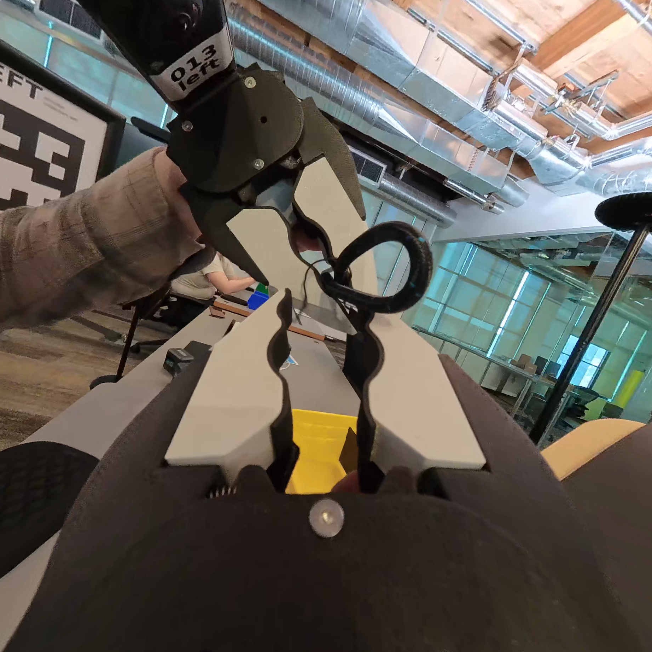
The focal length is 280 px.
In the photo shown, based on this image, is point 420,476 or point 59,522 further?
point 59,522

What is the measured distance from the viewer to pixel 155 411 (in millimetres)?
73

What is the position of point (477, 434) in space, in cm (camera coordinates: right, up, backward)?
(3.6, -2.6, -6.9)

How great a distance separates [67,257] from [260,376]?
24.5cm

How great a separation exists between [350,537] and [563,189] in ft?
13.229

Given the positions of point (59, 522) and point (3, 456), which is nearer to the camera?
point (59, 522)

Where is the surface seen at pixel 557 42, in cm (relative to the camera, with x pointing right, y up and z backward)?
(174.3, 213.7, -212.1)

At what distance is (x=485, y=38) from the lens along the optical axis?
240.3cm

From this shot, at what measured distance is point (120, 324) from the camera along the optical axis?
2691mm

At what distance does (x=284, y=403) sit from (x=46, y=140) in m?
0.650

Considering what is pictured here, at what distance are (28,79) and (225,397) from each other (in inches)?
25.24

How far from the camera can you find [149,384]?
0.715 m

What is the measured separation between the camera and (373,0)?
196.1cm

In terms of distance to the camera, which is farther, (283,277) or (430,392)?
(283,277)

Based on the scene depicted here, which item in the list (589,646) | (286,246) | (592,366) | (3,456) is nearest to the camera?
(589,646)

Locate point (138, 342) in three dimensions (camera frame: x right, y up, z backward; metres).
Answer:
(-1.509, -0.134, -2.288)

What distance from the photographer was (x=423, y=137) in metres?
3.009

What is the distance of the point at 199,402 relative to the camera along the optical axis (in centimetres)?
7.5

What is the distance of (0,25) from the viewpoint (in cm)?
345.5

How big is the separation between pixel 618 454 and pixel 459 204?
17.521 ft

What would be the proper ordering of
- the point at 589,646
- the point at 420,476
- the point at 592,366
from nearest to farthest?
the point at 589,646, the point at 420,476, the point at 592,366

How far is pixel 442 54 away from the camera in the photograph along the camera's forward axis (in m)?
2.197

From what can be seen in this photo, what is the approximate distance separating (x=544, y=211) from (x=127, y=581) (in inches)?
167.17
